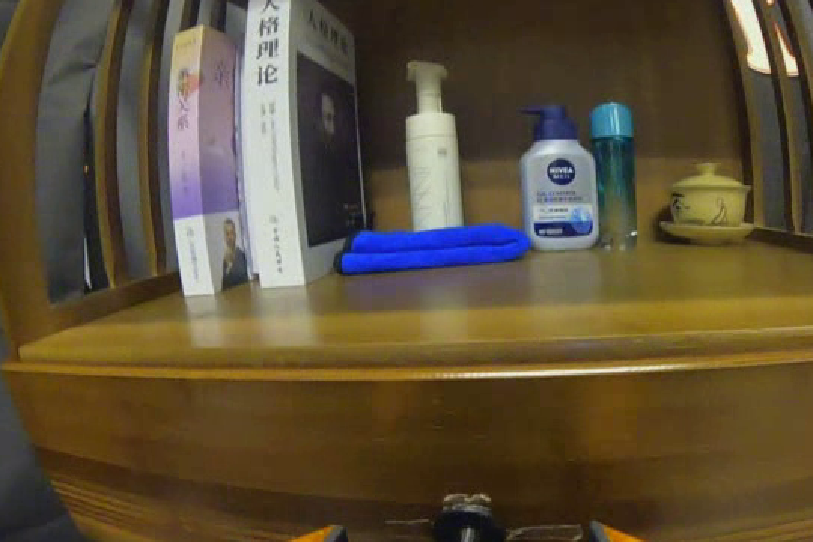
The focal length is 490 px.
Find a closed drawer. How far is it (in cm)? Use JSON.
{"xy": [709, 465], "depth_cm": 16.0}
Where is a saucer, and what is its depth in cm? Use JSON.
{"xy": [708, 235], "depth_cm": 39.0}
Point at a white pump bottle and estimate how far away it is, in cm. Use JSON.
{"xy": [432, 149], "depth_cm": 37.4}
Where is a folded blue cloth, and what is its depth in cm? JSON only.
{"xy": [432, 247], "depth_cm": 34.4}
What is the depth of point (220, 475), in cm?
18.4
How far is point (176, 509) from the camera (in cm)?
19.5
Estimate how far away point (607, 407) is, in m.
0.157
